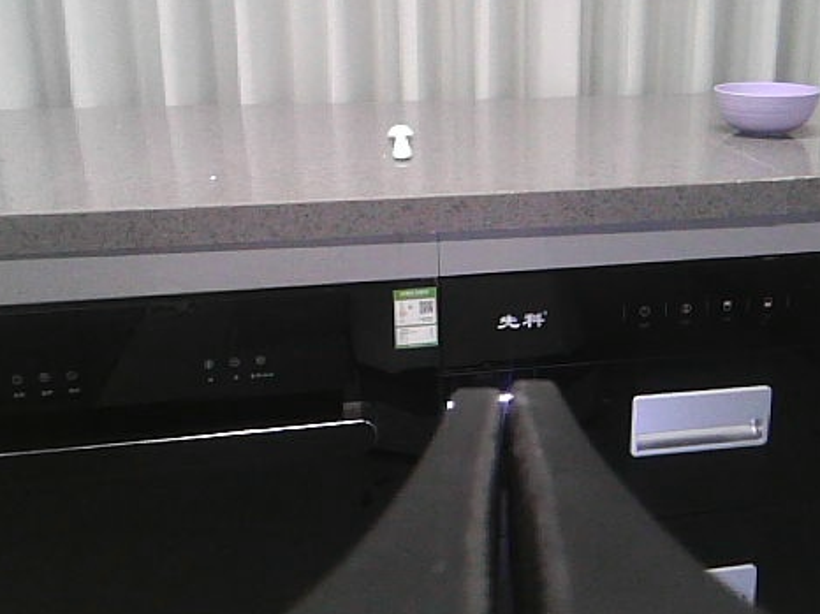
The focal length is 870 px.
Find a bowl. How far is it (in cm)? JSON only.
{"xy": [755, 106], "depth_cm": 112.0}
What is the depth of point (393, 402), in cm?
90.2
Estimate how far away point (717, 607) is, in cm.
6.8
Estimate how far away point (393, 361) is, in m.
0.90
